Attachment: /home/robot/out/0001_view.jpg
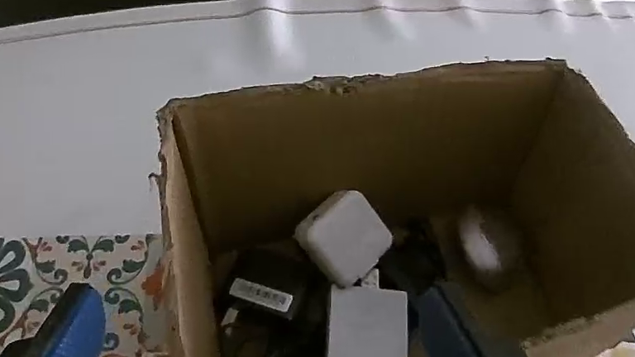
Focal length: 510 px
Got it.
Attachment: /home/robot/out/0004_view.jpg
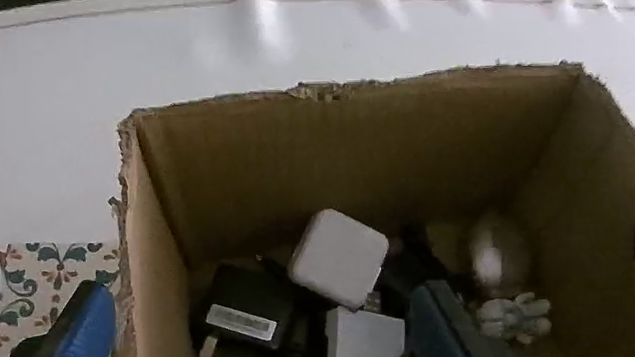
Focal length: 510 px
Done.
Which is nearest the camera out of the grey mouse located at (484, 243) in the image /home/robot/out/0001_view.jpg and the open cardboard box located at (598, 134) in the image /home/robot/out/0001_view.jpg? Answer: The open cardboard box.
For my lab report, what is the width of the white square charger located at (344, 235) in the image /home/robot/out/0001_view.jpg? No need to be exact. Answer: About 47 millimeters.
